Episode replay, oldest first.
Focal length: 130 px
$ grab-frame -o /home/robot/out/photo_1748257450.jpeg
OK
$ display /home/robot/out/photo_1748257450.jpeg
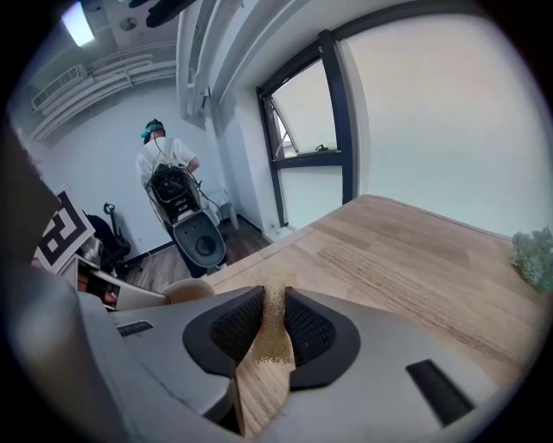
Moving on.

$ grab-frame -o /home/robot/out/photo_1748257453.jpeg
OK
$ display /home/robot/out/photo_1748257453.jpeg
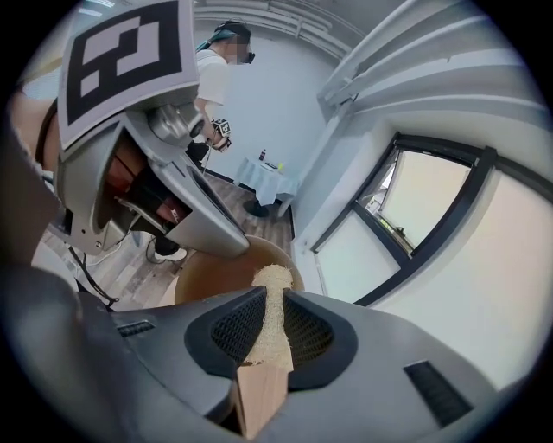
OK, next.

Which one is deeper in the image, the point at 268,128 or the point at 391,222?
the point at 268,128
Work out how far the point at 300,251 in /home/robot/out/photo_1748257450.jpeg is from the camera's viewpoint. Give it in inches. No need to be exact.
roughly 10 inches
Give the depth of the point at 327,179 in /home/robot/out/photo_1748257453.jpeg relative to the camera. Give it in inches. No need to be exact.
roughly 58 inches
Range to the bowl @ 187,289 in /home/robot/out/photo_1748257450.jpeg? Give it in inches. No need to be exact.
roughly 6 inches
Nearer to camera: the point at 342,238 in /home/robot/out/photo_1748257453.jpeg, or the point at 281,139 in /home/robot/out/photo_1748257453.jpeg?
the point at 342,238 in /home/robot/out/photo_1748257453.jpeg
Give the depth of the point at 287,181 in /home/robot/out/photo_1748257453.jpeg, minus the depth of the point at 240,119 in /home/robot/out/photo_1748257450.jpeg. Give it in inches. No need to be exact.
15 inches
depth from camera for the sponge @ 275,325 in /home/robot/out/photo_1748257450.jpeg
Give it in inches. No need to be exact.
roughly 4 inches
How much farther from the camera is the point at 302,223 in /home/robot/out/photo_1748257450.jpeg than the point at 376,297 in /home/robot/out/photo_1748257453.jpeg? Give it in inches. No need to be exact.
32 inches
